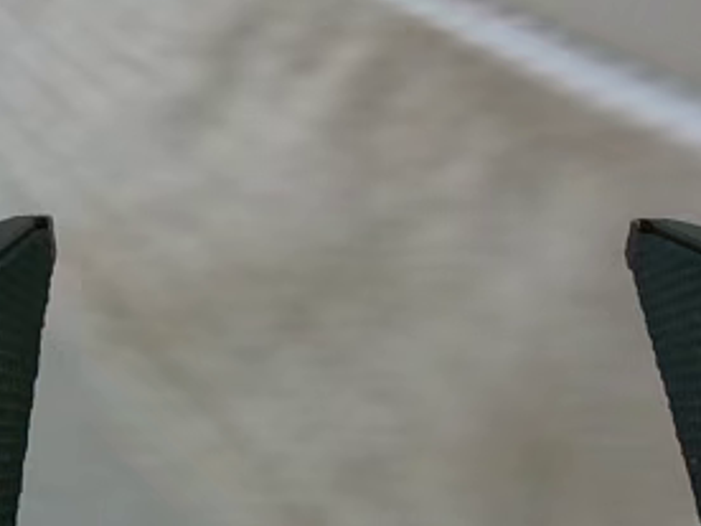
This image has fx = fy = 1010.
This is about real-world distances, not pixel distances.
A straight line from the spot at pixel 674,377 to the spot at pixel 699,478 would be 1.0cm long.
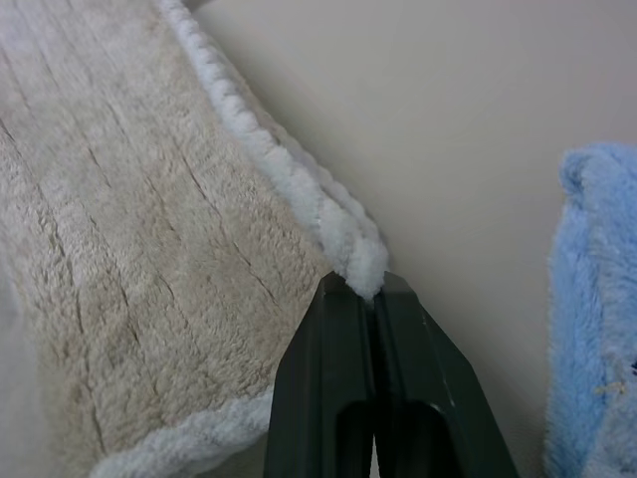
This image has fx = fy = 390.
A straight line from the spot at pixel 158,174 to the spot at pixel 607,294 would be 11.8cm long.
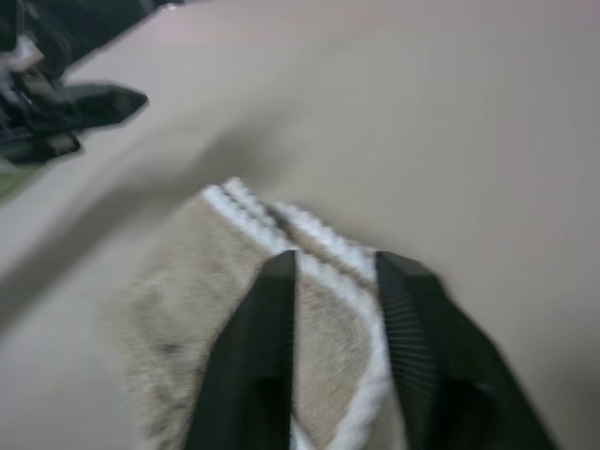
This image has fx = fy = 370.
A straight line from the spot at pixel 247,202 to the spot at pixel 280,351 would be 18.8cm long.
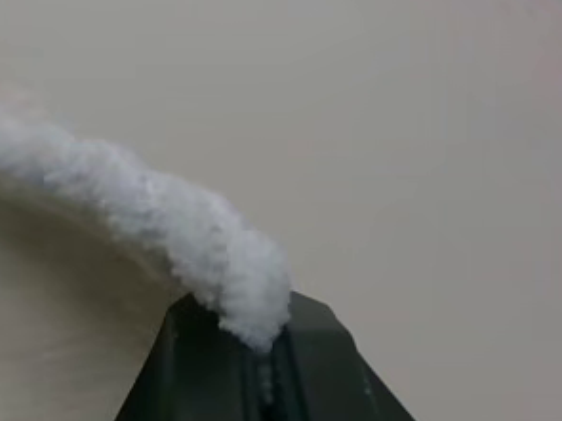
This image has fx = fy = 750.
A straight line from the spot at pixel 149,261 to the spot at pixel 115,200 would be 0.8cm long.
